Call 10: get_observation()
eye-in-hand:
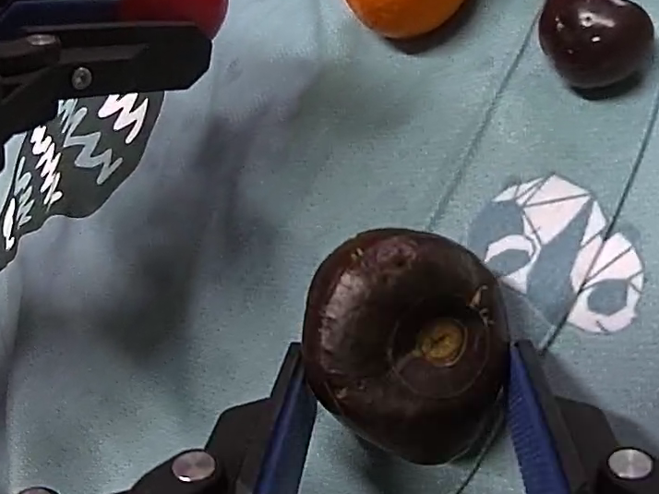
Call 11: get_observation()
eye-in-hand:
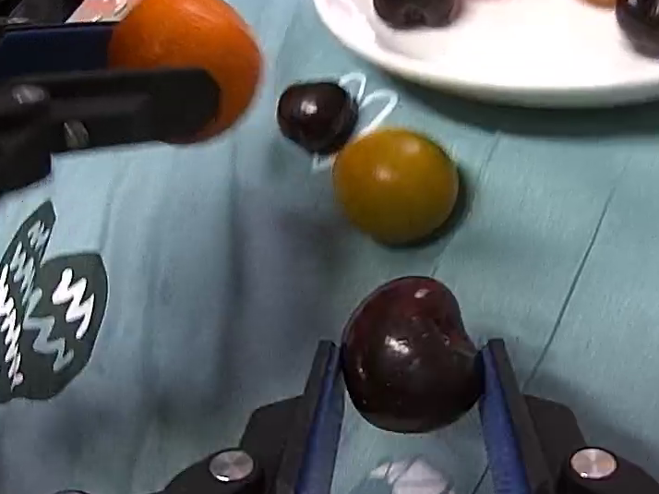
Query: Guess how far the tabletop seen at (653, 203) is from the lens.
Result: The range from the camera to the tabletop seen at (653, 203) is 16.9 centimetres.
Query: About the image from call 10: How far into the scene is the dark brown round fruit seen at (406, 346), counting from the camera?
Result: From the lens, the dark brown round fruit seen at (406, 346) is about 10.6 centimetres away.
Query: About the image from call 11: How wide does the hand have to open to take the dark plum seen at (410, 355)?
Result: The width across the dark plum seen at (410, 355) works out to 2.6 centimetres.
